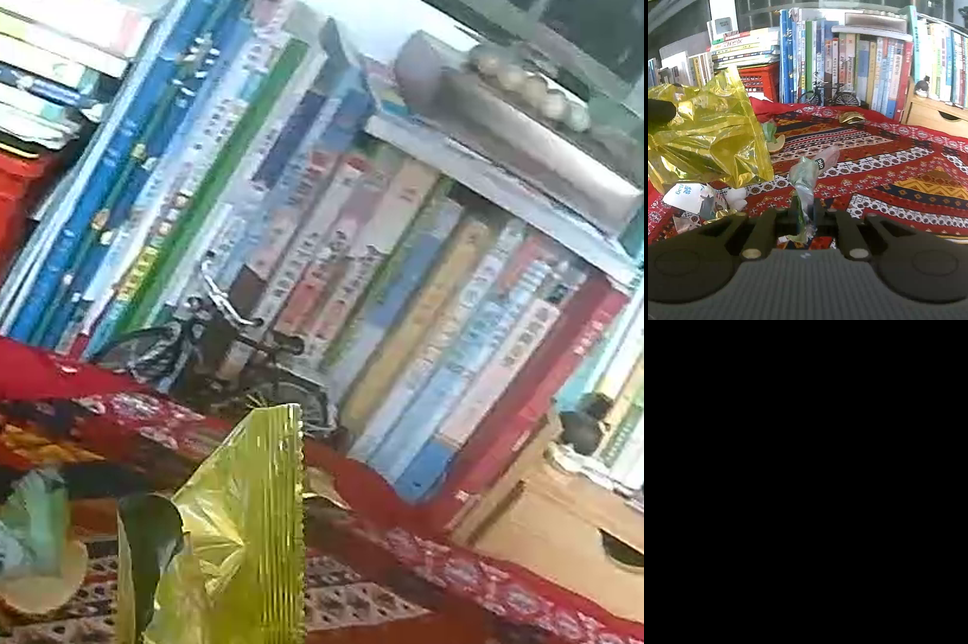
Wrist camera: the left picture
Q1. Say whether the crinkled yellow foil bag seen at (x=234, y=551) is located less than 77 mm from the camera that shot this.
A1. no

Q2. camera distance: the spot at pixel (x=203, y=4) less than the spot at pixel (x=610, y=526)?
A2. yes

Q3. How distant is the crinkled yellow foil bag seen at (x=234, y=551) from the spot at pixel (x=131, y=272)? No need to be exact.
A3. around 435 mm

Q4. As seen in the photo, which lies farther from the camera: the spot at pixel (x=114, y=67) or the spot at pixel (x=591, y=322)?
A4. the spot at pixel (x=591, y=322)

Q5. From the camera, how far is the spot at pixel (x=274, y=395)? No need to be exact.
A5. around 607 mm

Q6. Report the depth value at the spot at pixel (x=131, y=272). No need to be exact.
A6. around 560 mm

